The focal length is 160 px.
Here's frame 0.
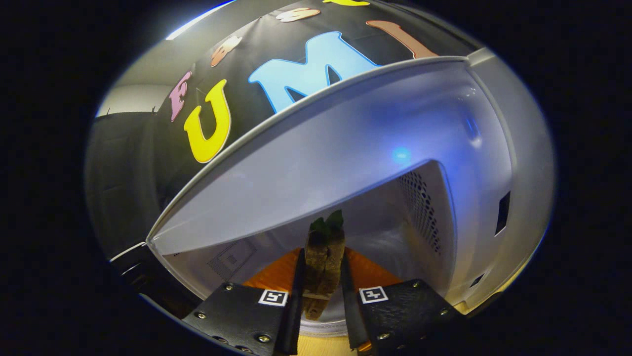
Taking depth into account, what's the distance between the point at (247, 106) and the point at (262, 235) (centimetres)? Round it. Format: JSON {"answer_cm": 41}
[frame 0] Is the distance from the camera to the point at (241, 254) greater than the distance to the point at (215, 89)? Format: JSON {"answer": false}
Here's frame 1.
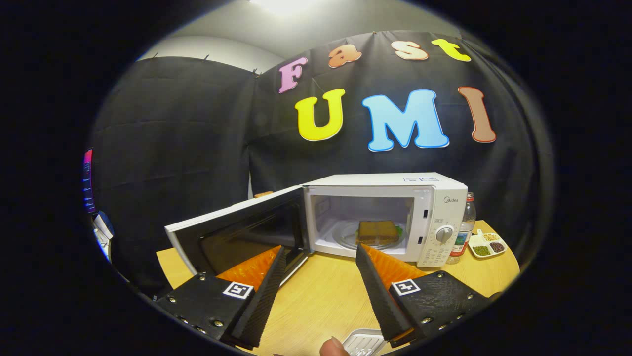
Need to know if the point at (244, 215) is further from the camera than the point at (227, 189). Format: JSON {"answer": false}
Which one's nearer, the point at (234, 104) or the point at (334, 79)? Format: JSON {"answer": "point at (334, 79)"}
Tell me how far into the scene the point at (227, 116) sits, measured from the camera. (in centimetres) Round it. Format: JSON {"answer_cm": 91}
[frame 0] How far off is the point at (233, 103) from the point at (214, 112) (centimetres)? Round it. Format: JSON {"answer_cm": 10}
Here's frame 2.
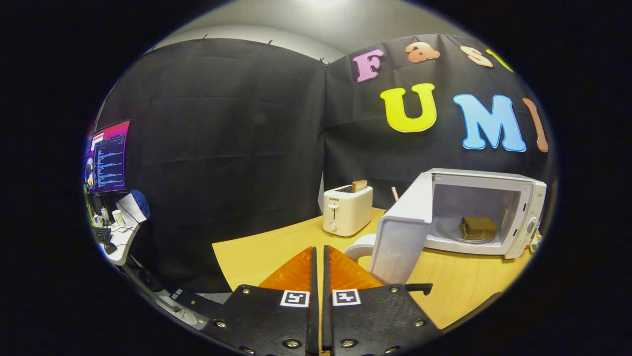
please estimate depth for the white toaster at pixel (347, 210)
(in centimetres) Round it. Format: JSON {"answer_cm": 49}
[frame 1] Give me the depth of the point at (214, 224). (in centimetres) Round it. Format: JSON {"answer_cm": 18}
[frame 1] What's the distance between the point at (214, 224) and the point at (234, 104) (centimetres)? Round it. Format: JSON {"answer_cm": 117}
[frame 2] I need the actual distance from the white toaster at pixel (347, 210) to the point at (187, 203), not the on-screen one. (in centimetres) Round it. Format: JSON {"answer_cm": 79}
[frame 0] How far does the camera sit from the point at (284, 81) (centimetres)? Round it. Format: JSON {"answer_cm": 34}
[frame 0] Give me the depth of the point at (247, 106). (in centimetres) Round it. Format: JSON {"answer_cm": 39}
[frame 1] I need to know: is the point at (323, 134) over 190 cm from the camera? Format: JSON {"answer": false}
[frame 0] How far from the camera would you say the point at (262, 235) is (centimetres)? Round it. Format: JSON {"answer_cm": 32}
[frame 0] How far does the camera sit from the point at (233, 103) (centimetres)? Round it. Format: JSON {"answer_cm": 40}
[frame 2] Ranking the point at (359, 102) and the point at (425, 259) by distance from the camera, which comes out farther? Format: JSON {"answer": "point at (359, 102)"}
